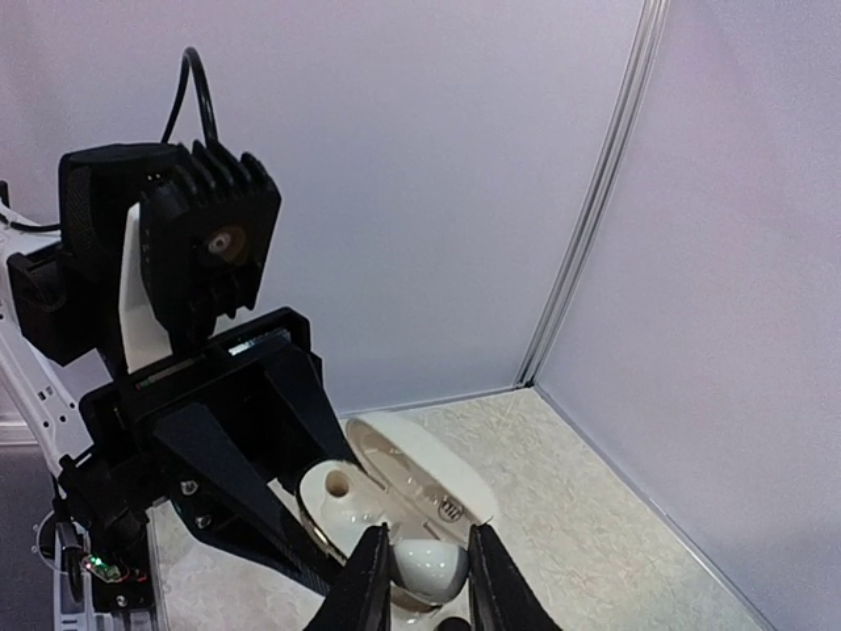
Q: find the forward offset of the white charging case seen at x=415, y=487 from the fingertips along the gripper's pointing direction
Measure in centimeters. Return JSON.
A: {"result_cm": 2.2}
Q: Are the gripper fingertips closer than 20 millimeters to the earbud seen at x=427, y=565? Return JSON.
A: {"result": true}
